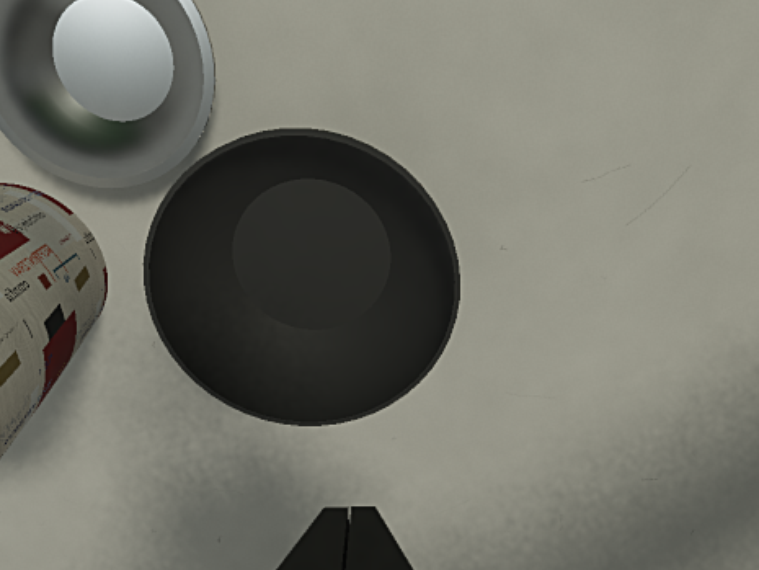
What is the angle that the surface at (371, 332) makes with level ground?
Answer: 44 degrees
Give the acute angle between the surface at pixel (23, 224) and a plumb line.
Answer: 3 degrees
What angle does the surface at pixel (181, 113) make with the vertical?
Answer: 44 degrees
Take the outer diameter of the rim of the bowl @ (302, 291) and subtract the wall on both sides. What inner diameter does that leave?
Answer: 108 mm
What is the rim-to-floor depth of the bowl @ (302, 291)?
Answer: 36 mm
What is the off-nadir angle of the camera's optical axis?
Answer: 21 degrees
